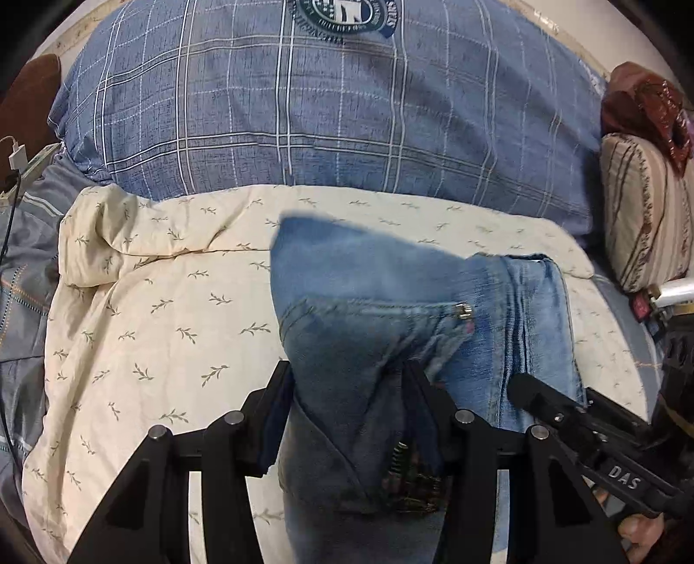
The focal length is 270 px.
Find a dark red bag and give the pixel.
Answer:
[651,109]

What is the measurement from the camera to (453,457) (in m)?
0.060

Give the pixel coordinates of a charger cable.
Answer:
(13,161)

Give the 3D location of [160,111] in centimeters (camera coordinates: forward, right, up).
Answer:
(23.7, -26.4, 26.6)

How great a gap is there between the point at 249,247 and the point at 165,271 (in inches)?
4.11

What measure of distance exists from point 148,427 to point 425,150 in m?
0.453

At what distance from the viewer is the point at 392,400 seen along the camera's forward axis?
111mm

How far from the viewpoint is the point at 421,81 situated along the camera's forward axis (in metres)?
0.267

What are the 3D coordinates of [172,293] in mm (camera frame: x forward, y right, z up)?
(237, -182, 5)

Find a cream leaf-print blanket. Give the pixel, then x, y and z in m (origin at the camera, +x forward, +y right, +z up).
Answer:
(143, 313), at (0.216, -0.208, -0.015)

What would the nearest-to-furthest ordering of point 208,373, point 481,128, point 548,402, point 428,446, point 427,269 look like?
point 428,446 < point 548,402 < point 427,269 < point 208,373 < point 481,128

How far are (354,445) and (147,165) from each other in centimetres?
43.2

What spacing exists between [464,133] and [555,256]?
22.9 centimetres

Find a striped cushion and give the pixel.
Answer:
[642,217]

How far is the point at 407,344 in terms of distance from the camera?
12.1 centimetres

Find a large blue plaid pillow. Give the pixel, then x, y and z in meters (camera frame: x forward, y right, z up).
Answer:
(325, 109), at (0.285, -0.026, 0.248)

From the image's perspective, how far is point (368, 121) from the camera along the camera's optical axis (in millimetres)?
299

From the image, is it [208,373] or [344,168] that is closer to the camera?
[208,373]

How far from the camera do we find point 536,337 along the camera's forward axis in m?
0.134

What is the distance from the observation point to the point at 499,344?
0.128 metres

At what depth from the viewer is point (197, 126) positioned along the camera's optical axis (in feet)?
0.873
